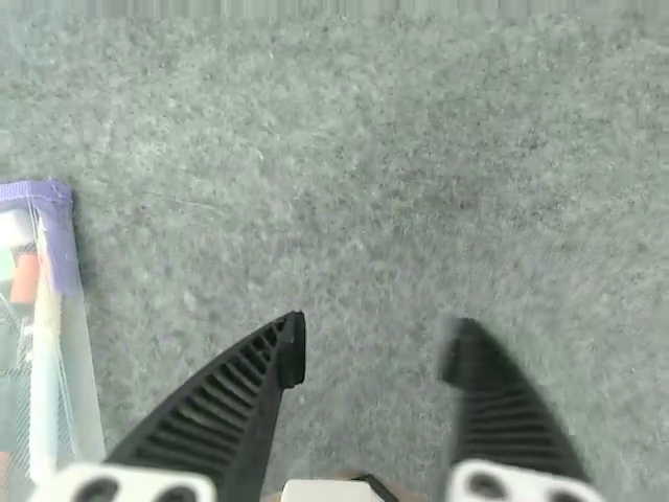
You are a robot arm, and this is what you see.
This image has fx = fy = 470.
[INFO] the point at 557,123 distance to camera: 26.1 centimetres
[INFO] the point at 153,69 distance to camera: 27.7 centimetres
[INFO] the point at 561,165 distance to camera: 25.7 centimetres
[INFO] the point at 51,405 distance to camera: 25.1 centimetres
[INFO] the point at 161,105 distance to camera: 27.3 centimetres
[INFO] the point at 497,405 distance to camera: 9.4 centimetres
